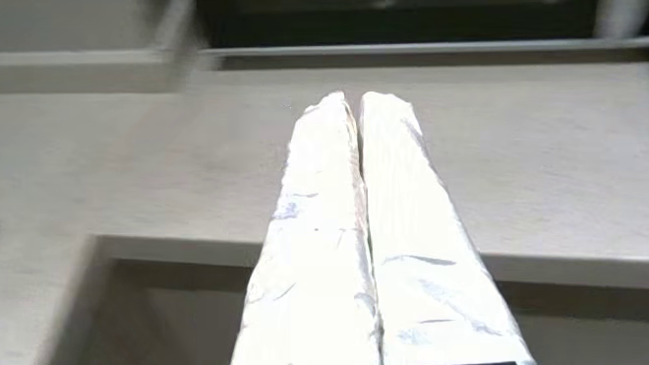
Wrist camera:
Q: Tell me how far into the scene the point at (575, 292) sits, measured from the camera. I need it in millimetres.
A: 519 millimetres
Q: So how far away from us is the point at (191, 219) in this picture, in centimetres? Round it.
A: 52 centimetres
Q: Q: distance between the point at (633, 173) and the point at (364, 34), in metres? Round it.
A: 0.25 metres
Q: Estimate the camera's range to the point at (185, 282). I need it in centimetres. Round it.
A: 60 centimetres
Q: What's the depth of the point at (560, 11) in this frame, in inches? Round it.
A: 21 inches
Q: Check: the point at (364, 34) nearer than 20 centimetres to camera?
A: no
